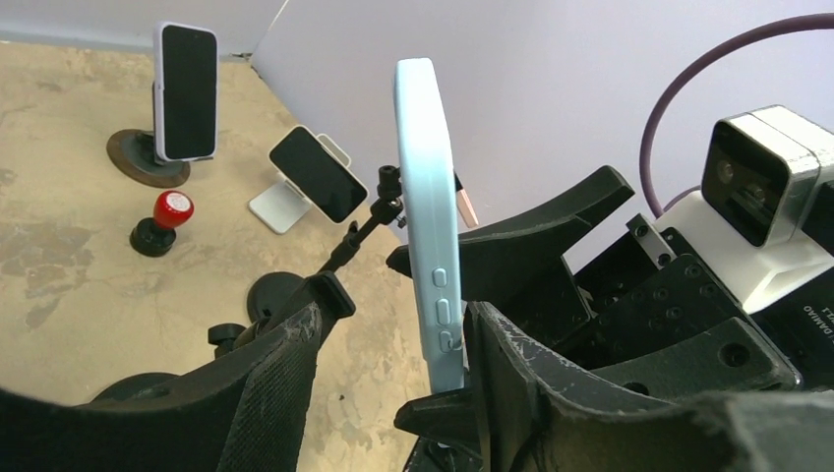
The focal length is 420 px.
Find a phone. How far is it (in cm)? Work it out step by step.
Position in the image: (186, 56)
Opposite edges: (186, 26), (186, 160)
Span in pixels = 160 - 26 = 134 px
Real span ≈ 14.9 cm
Distance = focal length * real span / span in pixels = 420 * 14.9 / 134 = 46.7 cm
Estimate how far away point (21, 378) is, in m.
0.324
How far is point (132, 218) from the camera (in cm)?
47.1
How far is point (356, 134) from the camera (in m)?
0.881
